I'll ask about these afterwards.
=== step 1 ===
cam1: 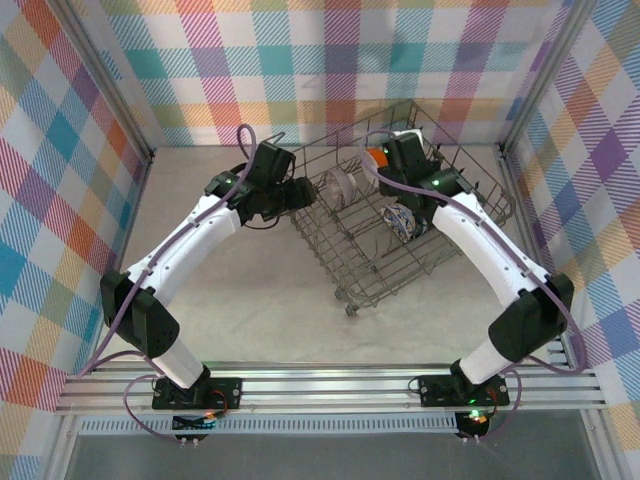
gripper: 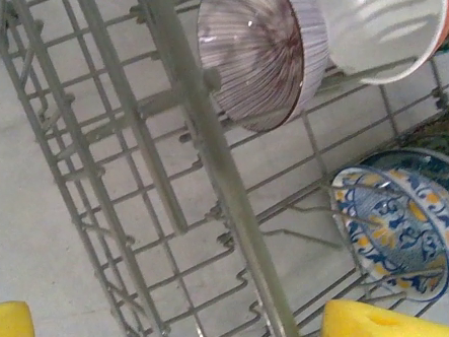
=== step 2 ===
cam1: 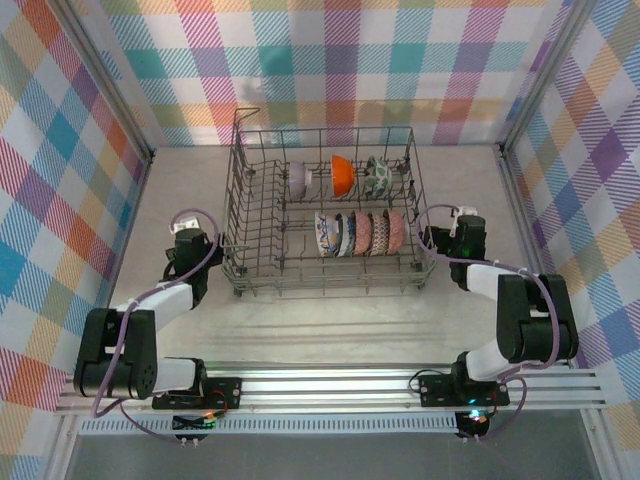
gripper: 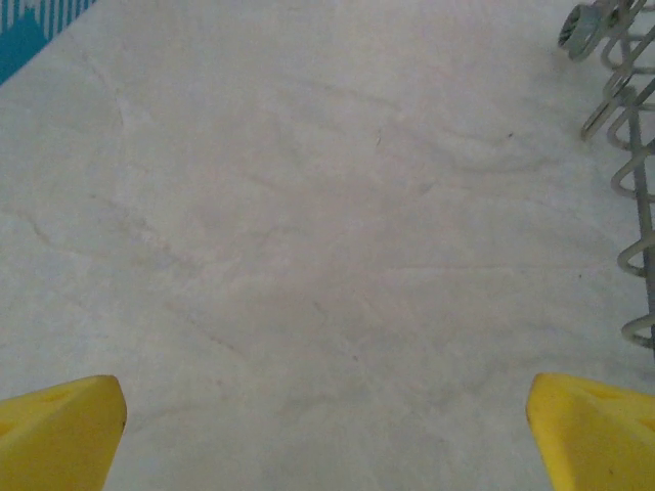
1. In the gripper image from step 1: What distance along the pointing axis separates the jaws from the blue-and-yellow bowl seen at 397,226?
It's 0.196 m.
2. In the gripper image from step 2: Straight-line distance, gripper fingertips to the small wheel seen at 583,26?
Close to 0.280 m.
